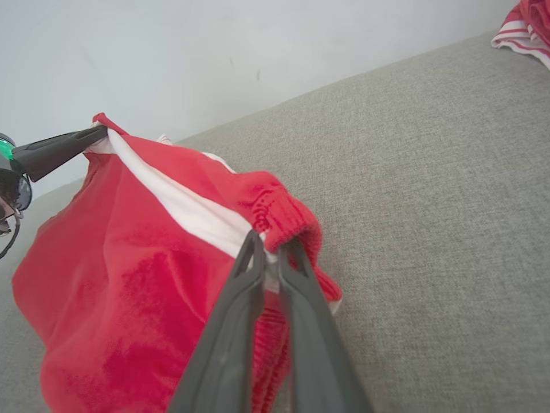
Operator: What is the distance between the spot at pixel <301, 171> and the spot at pixel <361, 32>, measured point to point in m? Just the number.
Robot: 0.320
Operator: Given the spot at pixel <374, 80> and the spot at pixel <187, 43>, return the one farther from the camera.
Robot: spot at pixel <187, 43>
Operator: What's the depth of the spot at pixel <387, 139> in this frame in m? Just the number.
Robot: 0.198
